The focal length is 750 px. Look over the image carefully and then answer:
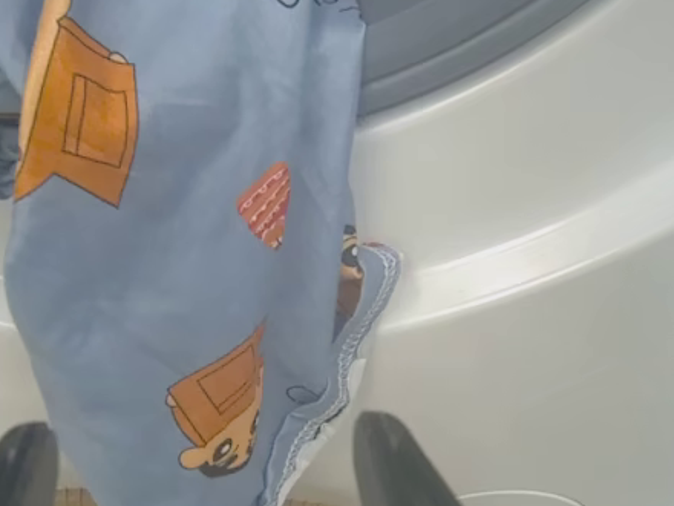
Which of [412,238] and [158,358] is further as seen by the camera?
[412,238]

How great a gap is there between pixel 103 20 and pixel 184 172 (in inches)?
1.62

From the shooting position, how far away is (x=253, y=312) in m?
0.216

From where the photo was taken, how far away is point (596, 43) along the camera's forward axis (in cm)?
23.0

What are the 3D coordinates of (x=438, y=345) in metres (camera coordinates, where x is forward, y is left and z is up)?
(0.287, -0.037, -0.035)

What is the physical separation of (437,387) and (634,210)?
0.098 m

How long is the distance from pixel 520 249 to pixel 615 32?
0.075m

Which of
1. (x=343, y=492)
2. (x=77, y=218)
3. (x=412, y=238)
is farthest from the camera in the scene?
(x=343, y=492)

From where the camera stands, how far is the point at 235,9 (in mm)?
198

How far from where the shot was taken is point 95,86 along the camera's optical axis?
0.172 m

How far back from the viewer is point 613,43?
23.0 centimetres

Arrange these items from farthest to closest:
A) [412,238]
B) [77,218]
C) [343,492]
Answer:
[343,492], [412,238], [77,218]

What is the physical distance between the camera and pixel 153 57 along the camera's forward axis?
18.5cm

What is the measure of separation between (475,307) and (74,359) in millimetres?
143

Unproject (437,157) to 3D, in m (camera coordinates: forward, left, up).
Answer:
(0.251, -0.031, 0.030)

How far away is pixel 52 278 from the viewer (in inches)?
7.17

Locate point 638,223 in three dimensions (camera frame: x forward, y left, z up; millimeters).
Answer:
(259, -95, 9)

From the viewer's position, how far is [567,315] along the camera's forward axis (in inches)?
11.10

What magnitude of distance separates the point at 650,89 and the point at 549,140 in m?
0.031

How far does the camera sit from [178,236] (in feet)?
0.645

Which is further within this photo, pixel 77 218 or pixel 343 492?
pixel 343 492

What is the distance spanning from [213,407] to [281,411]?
0.156 feet
